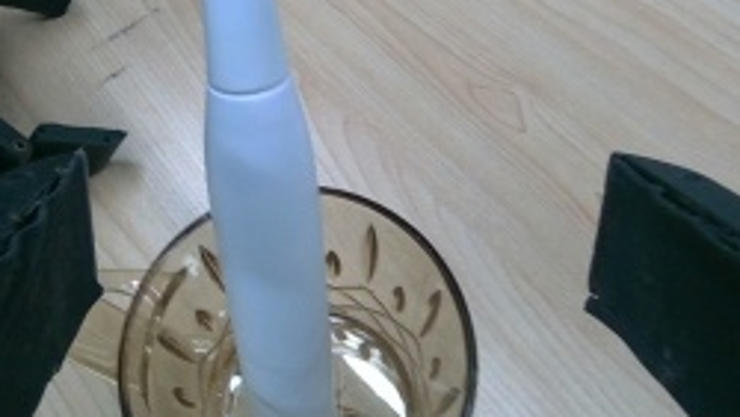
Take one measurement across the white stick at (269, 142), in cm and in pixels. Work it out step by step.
True span: about 2.0 cm
Endpoints: (206, 152), (309, 137)
Span in pixels = sqrt((309 - 206)^2 + (152 - 137)^2) = 104 px
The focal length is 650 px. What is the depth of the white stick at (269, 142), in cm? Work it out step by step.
Distance = focal length * true span / span in pixels = 650 * 2.0 / 104 = 12.5 cm
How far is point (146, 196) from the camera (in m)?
0.27
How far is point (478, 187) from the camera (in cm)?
25.9
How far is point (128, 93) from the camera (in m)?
0.30
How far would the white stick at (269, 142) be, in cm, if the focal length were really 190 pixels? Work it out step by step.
Distance = focal length * true span / span in pixels = 190 * 2.0 / 104 = 3.7 cm
